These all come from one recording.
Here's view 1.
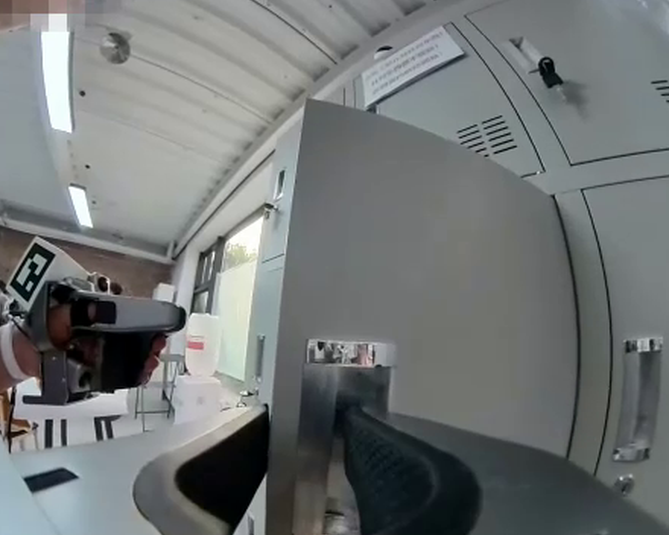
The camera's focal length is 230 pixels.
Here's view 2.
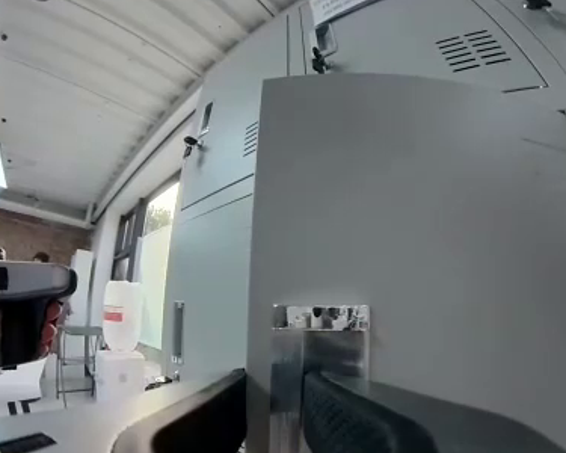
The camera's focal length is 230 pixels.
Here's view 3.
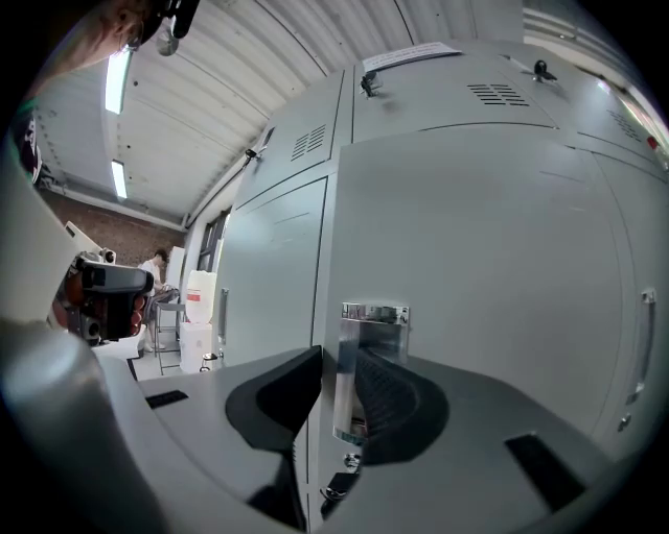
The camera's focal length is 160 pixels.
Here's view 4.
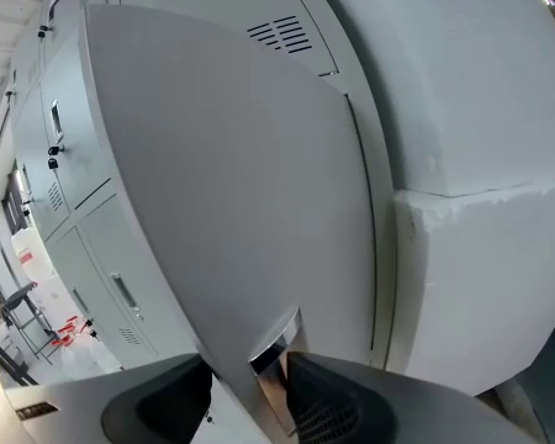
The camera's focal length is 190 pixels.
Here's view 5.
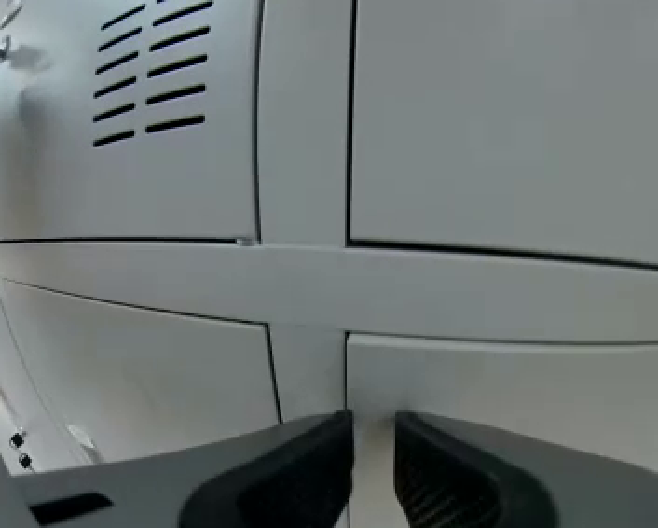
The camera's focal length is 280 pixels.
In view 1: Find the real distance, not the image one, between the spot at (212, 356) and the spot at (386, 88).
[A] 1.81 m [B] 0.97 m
[A] 1.81 m
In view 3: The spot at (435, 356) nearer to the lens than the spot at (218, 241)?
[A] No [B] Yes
[B] Yes
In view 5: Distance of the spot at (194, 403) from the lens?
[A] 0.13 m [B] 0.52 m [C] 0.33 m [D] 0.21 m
[A] 0.13 m
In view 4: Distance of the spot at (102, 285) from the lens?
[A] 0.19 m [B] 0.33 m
[B] 0.33 m
